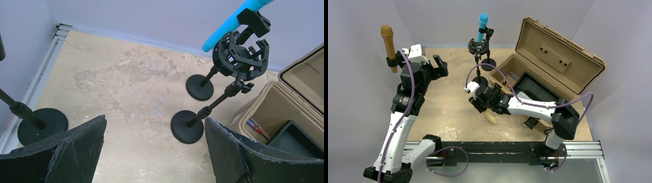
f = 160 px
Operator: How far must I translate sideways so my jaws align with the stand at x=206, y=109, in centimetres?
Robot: right 11.3
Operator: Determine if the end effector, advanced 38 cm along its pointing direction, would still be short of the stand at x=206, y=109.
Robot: nope
